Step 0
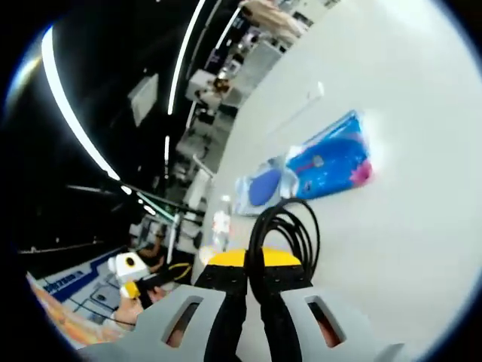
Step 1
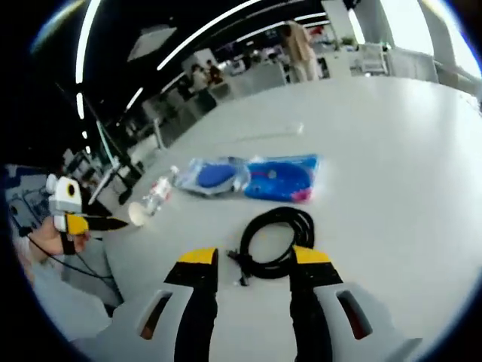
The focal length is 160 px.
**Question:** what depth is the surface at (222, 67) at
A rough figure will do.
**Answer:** about 3115 mm

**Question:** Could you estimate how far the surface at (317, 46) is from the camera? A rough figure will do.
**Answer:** about 2395 mm

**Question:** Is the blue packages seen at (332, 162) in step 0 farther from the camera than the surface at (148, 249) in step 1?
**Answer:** no

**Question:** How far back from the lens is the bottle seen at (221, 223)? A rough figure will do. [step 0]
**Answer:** about 418 mm

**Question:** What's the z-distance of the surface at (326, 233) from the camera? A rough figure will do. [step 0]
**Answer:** about 170 mm

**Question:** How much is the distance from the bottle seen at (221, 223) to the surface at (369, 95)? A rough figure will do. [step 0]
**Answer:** about 435 mm

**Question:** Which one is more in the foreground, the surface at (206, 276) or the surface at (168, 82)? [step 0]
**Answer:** the surface at (206, 276)

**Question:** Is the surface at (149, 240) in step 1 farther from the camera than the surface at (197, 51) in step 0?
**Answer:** no

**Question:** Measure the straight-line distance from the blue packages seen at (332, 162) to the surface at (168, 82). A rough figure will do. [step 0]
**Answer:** about 4339 mm

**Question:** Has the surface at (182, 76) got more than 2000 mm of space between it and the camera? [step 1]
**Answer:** yes

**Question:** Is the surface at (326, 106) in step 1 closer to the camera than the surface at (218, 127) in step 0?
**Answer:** yes

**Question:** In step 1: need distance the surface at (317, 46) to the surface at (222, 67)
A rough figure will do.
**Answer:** about 2243 mm

